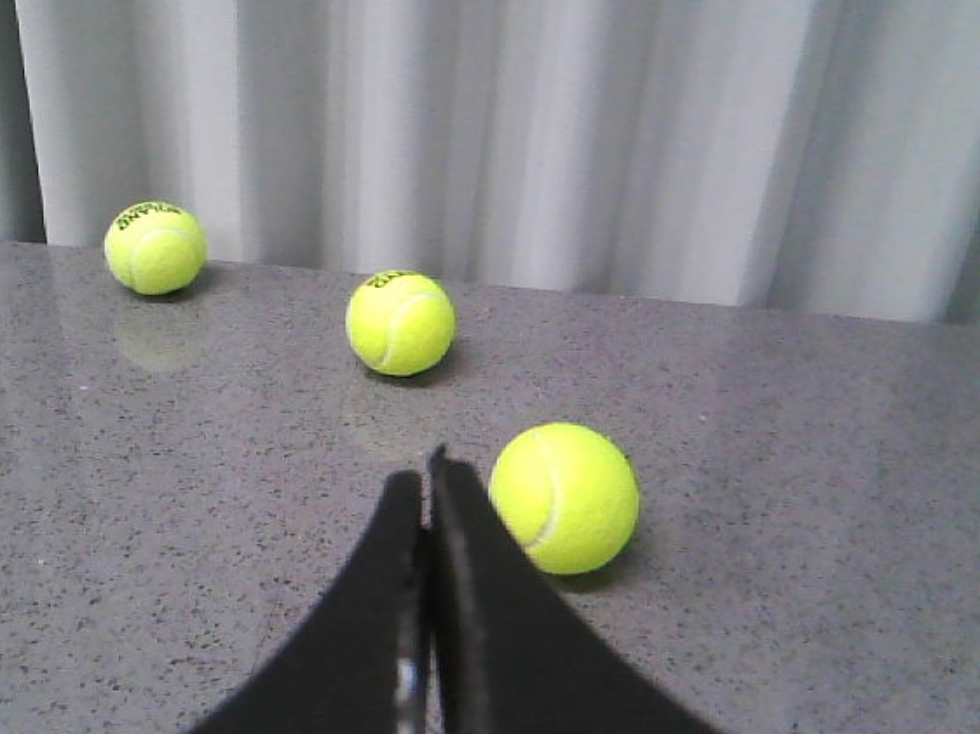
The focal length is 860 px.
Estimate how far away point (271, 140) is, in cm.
66.4
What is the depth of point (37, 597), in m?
0.37
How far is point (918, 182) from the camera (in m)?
0.65
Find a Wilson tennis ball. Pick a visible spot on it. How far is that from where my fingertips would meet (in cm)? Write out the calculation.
Where the fingertips would meet: pixel (438, 531), depth ≈ 11.7 cm
Wilson tennis ball: pixel (564, 489), depth ≈ 36.9 cm
Forward = object depth - fingertip depth = 36.9 - 11.7 = 25.2 cm
Right of the fingertips ≈ 6.0 cm
Down from the fingertips ≈ 5.1 cm
Distance = √(forward² + right² + down²) = √(25.2² + 6.0² + 5.1²) = 26.4 cm
